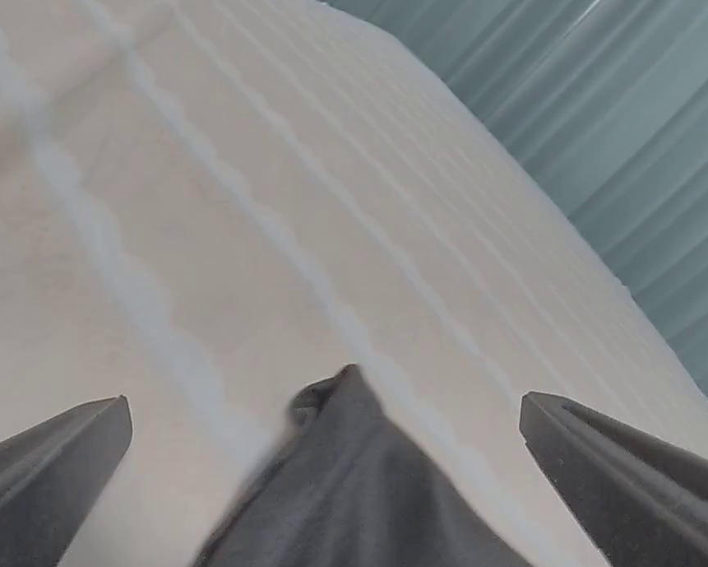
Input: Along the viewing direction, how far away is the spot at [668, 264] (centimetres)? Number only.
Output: 121.8
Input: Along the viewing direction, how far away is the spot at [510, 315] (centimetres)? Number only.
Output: 32.2
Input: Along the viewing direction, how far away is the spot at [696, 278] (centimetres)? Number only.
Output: 119.4
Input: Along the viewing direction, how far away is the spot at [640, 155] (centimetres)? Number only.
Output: 114.0
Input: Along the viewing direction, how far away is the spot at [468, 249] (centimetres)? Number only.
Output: 34.5
